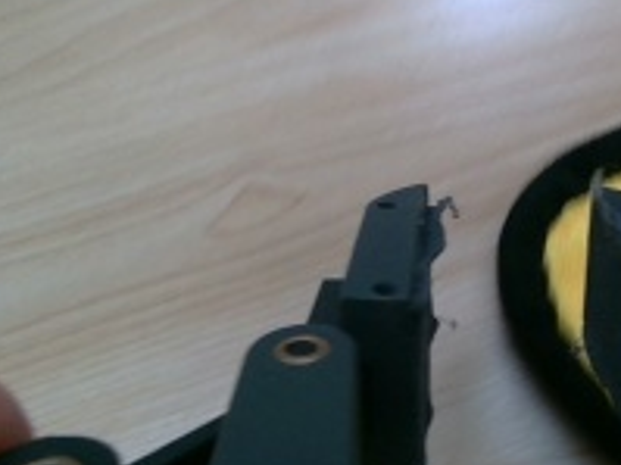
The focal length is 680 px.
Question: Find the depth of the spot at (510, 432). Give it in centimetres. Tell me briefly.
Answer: 11.8 centimeters, roughly.

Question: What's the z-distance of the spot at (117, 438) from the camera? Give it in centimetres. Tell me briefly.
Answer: I'd estimate 13.9 centimeters.

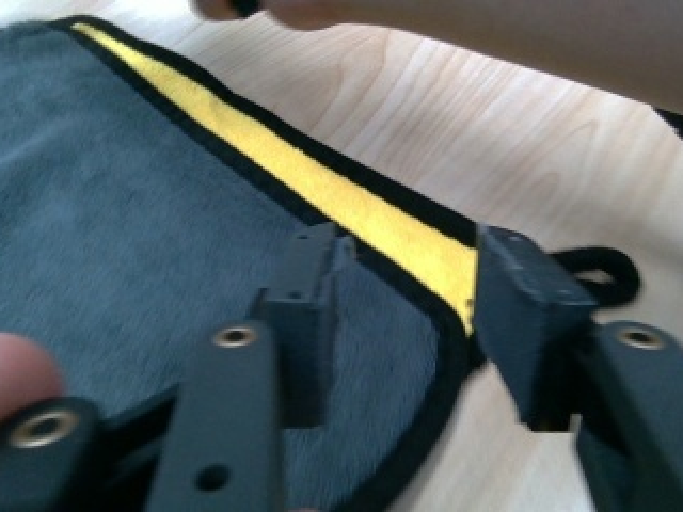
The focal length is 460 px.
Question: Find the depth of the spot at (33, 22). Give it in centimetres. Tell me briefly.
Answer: 28.1 centimeters, roughly.

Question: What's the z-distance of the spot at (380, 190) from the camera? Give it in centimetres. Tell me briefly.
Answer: I'd estimate 21.0 centimeters.

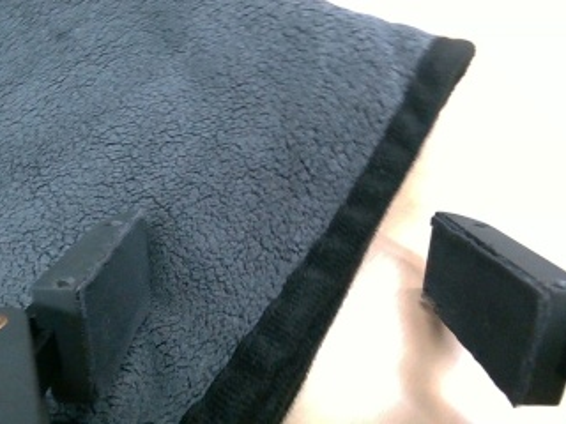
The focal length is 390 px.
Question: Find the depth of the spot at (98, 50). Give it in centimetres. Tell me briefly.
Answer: 13.5 centimeters, roughly.

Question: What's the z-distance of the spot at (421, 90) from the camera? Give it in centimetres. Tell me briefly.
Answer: I'd estimate 11.7 centimeters.

